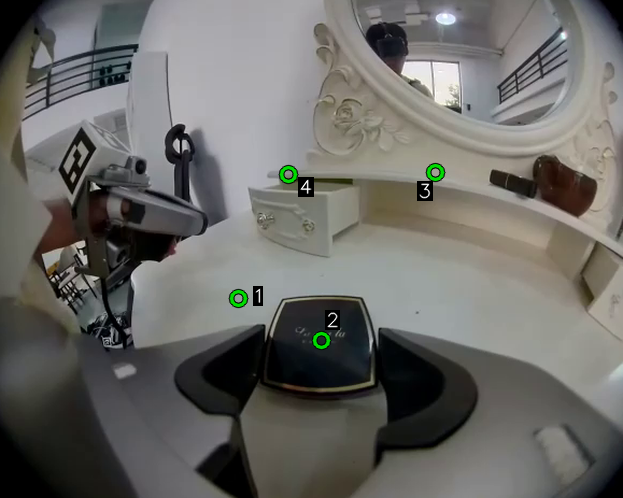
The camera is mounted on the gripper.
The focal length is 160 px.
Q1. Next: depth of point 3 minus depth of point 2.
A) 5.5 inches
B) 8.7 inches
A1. A

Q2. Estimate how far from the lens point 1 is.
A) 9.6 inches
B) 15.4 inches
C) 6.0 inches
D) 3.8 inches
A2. C

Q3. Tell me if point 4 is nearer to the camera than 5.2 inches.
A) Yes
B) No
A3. B

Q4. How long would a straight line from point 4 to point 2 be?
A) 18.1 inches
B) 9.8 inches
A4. B

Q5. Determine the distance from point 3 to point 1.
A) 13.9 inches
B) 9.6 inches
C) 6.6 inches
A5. A

